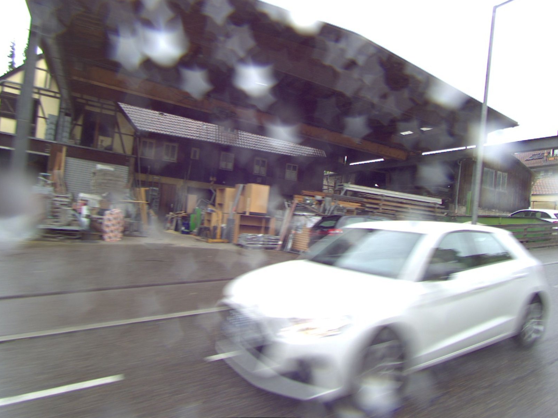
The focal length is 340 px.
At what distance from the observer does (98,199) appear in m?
11.5

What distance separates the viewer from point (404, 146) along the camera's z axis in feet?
81.3

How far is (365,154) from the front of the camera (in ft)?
93.1

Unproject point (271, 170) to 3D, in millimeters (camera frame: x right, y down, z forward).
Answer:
(-637, -2899, 26584)

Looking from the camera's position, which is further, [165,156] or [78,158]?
[165,156]

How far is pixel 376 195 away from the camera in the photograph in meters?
16.0

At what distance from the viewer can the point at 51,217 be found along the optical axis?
9786mm

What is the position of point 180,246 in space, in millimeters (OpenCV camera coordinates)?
(-2921, 1057, 9972)

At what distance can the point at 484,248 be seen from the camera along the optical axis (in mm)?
4037

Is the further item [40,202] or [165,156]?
[165,156]

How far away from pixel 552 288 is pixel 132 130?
21.6m

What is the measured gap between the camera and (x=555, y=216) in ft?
59.4

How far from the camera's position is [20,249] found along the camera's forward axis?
24.0 ft

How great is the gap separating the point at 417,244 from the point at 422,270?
190cm

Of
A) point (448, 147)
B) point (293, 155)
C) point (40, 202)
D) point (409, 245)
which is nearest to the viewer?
point (409, 245)

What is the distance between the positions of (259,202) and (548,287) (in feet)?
35.8

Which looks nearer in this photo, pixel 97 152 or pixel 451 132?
pixel 97 152

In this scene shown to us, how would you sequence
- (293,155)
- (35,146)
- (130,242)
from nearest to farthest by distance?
(130,242) → (35,146) → (293,155)

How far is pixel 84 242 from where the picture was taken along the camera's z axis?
29.7 ft

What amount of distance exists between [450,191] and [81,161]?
22.2m

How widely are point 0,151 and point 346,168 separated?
27.1 meters

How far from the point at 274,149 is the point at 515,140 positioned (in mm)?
14823

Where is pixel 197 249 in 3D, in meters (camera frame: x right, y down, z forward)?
(-2.32, 1.11, 9.64)
